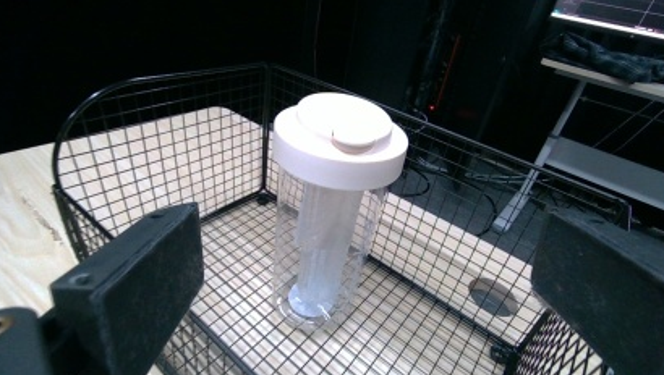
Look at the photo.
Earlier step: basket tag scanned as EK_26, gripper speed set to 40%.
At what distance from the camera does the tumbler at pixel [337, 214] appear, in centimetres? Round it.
~21 cm.

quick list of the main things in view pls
A clear container with a white lid, a black wire basket, a light wood surface, two dark gripper fingers, and a desk with a screen in the background.

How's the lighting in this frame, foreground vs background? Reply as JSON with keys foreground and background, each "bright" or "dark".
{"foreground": "bright", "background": "dark"}

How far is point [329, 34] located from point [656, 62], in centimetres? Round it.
~113 cm.

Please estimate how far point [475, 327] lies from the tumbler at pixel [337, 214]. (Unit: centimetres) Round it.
~20 cm.

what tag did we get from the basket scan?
The basket tag scanned as EK_26.

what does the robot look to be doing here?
It seems to be either picking the clear, white-lidded container out of the wire basket or placing it in there.

